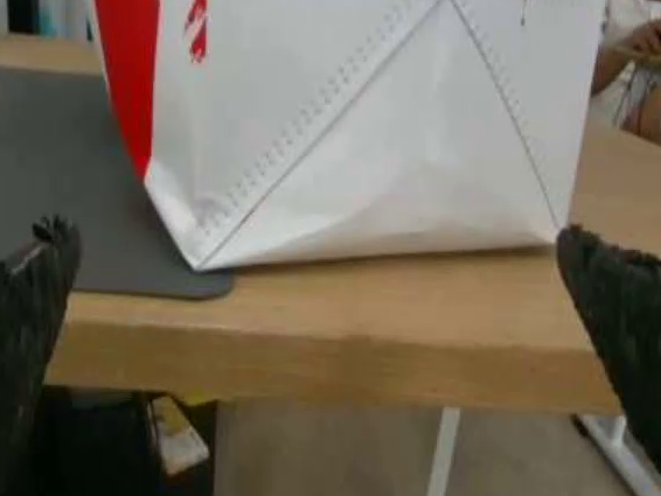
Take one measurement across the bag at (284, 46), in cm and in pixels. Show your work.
Actual size ≈ 22.3 cm
Edges: (101, 46), (596, 46)
Size in pixels = 596 − 101 = 495 px
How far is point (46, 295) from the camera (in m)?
0.11
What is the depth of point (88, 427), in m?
1.28
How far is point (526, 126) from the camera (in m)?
0.25
